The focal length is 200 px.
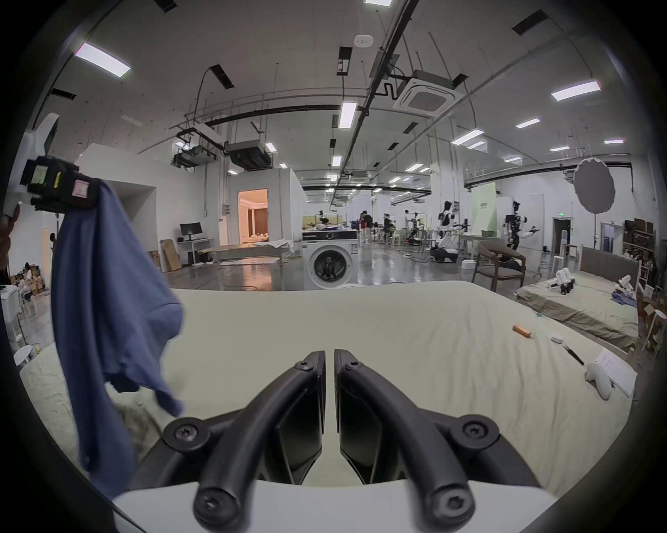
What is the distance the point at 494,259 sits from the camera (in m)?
1.589

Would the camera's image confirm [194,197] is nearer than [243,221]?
Yes

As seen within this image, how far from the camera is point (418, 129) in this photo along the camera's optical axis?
661.1 centimetres

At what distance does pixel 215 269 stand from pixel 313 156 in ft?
21.959

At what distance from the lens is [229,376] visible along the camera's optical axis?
0.366 m

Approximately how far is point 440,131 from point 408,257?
5201 mm

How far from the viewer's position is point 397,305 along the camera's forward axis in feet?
2.520

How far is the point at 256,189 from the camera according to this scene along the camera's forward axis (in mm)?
6415

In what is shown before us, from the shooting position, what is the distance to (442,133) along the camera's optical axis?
5.580 m

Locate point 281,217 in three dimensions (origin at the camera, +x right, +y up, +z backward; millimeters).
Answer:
(-1837, 1777, -6727)

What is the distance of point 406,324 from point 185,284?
4.086 meters

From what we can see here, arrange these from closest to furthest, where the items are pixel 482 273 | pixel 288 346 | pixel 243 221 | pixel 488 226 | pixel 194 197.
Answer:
1. pixel 288 346
2. pixel 482 273
3. pixel 488 226
4. pixel 194 197
5. pixel 243 221

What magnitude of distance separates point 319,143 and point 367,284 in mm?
7869

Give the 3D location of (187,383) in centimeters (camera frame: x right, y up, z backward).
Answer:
(-33.1, -26.4, -31.3)

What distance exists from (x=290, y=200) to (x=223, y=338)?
6769mm

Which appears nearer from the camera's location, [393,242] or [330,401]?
[330,401]

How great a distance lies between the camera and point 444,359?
405 mm

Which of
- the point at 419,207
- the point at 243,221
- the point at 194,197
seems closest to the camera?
the point at 194,197

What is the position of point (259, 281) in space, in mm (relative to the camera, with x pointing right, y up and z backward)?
(-1355, -262, -3454)

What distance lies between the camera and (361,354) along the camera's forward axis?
468 mm

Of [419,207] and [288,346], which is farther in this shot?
[419,207]

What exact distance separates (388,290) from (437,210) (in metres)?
6.858

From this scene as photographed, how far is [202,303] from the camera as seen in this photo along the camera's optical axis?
786 mm
